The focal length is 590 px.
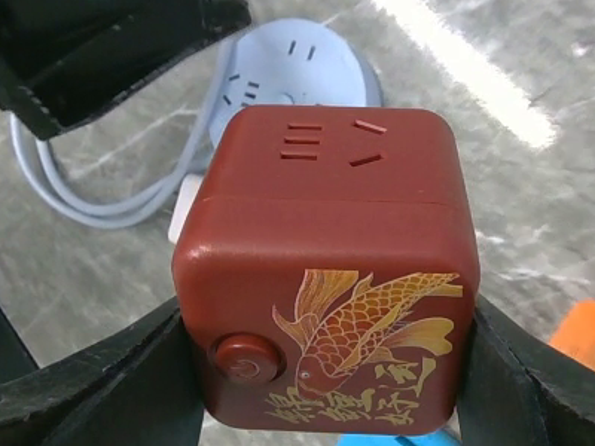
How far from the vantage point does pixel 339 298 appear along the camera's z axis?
0.106 m

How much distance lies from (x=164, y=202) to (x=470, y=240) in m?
0.301

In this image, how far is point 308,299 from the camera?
0.107 metres

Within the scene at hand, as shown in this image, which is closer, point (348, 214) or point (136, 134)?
point (348, 214)

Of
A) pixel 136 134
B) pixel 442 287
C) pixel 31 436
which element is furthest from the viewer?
pixel 136 134

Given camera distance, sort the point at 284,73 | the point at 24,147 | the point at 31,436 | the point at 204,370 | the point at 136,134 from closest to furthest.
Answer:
the point at 31,436
the point at 204,370
the point at 284,73
the point at 136,134
the point at 24,147

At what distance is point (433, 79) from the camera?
327 mm

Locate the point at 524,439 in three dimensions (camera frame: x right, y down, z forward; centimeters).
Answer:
(3.1, 2.9, 7.7)

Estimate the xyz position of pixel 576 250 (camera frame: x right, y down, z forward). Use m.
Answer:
(0.146, 0.014, 0.295)

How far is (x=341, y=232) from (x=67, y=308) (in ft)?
1.266

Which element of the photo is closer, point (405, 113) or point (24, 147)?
point (405, 113)

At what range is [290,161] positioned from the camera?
0.402 ft

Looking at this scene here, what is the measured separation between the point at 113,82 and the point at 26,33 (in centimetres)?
3.3

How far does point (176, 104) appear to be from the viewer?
0.402 meters

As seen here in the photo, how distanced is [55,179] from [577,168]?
1.139 ft

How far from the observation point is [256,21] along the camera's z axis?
37.5 cm

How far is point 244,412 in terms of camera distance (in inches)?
5.14

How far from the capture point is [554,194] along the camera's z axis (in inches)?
11.79

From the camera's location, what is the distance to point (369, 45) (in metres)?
0.343

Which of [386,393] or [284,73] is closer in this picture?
[386,393]

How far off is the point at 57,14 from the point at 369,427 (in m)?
0.160

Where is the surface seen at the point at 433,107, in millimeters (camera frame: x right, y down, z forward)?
(77, -65, 327)

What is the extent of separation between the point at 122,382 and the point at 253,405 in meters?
0.043
